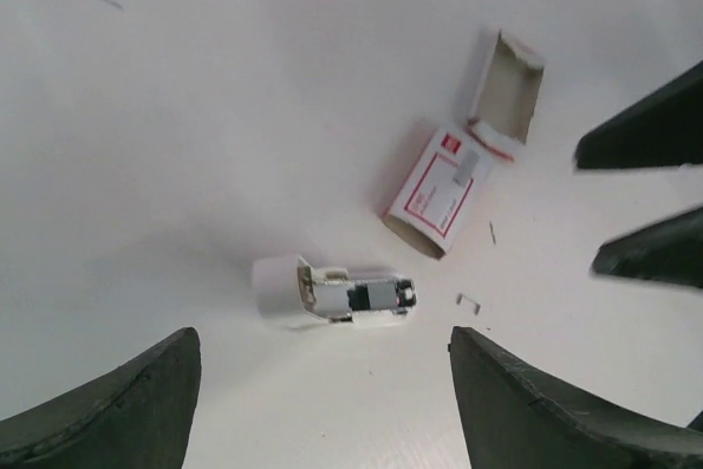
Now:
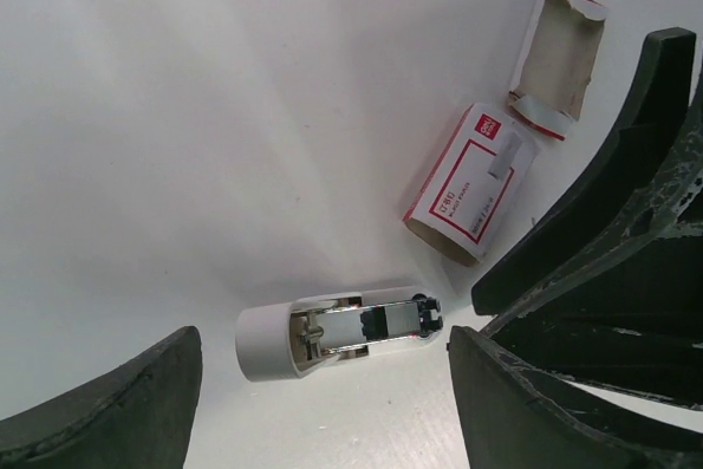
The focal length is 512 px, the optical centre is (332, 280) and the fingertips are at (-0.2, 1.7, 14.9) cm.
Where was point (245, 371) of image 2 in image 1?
[262, 310]
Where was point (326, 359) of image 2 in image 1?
[321, 318]
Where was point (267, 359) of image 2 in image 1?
[282, 298]
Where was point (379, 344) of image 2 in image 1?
[362, 316]
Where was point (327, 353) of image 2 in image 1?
[320, 316]
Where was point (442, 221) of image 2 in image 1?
[414, 217]
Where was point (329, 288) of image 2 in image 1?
[318, 264]
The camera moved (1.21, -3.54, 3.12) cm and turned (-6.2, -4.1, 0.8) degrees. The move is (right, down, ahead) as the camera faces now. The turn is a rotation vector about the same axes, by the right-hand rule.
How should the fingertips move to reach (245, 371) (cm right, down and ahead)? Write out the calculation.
Match in image 1: (262, 310)
Lens distortion: small
With the camera's turn undone = (262, 310) rotated by (6.2, 4.1, -0.8) degrees = (299, 255)
Shift in y = 255 - 371 = -116 px
Pixels from centre = 255 - 280 = -25 px
Depth = (focal length × move down - pixels from centre × move ahead) / shift = (512 × (-3.54) - (-25) × 3.12) / (-116) = (-1812.48 - (-78)) / (-116) = -1734.48 / (-116) = 15.0 cm
Right of the camera = (x - centre x) × depth / focal length = (245 - 332) × 15.0 / 512 = -2.5 cm
Down from the camera = (y - centre y) × depth / focal length = (371 - 280) × 15.0 / 512 = 2.7 cm
Offset = (right, down, depth) - fingertips = (-2.5, 2.7, 15.0) - (-0.2, 1.7, 14.9) = (-2.3, 1.0, 0.1) cm
Would the fingertips close on that exact spot? maybe
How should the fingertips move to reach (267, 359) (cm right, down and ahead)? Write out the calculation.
Match in image 1: (282, 298)
Lens distortion: small
With the camera's turn undone = (282, 298) rotated by (6.2, 4.1, -0.8) degrees = (319, 243)
Shift in y = 243 - 359 = -116 px
Pixels from centre = 243 - 280 = -37 px
Depth = (focal length × move down - pixels from centre × move ahead) / shift = (512 × (-3.54) - (-37) × 3.12) / (-116) = (-1812.48 - (-115.44)) / (-116) = -1697.04 / (-116) = 14.6 cm
Right of the camera = (x - centre x) × depth / focal length = (267 - 332) × 14.6 / 512 = -1.9 cm
Down from the camera = (y - centre y) × depth / focal length = (359 - 280) × 14.6 / 512 = 2.3 cm
Offset = (right, down, depth) - fingertips = (-1.9, 2.3, 14.6) - (-0.2, 1.7, 14.9) = (-1.7, 0.6, -0.3) cm
Would the fingertips close on that exact spot? yes
